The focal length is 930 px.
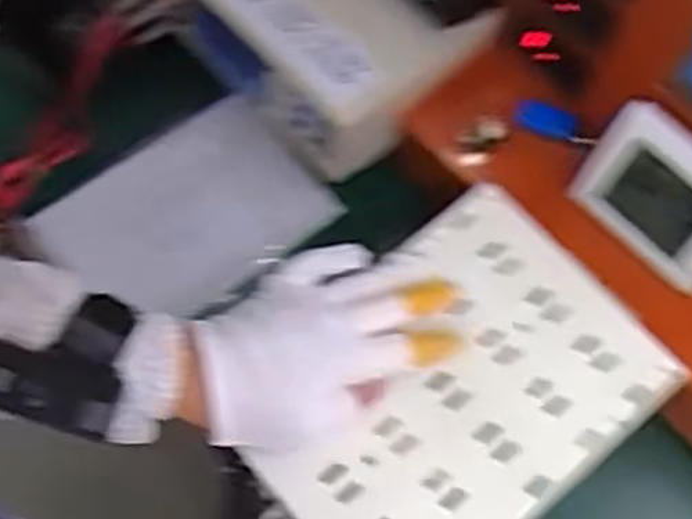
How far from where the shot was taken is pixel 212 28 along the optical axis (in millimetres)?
728

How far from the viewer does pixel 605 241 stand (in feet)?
2.254

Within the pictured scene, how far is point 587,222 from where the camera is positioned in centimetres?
69.0

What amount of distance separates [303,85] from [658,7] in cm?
24.8

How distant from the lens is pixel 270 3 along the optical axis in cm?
69.9

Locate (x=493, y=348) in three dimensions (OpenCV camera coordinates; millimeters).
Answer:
(90, 54, 567)

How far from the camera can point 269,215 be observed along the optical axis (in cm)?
77.9

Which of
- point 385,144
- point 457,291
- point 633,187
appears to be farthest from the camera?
point 385,144

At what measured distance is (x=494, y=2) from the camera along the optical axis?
0.704 meters

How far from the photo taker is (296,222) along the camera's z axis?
781 millimetres

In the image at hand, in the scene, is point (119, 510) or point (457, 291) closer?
point (457, 291)

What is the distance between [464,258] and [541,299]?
0.182 ft

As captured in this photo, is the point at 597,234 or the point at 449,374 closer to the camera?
the point at 449,374

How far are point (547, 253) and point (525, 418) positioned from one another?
0.362ft

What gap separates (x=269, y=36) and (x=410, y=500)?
35.4 centimetres

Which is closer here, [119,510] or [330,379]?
[330,379]

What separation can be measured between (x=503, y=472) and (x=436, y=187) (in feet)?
0.915

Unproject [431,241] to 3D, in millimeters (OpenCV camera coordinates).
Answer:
(54, -11, 595)

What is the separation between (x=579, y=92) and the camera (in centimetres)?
70.4

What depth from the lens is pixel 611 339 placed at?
22.50 inches

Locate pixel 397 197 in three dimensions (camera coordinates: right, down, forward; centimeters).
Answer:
(4.2, -5.0, 75.9)

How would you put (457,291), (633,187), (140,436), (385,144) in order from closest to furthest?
(140,436) → (457,291) → (633,187) → (385,144)

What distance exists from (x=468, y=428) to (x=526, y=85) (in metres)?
0.299
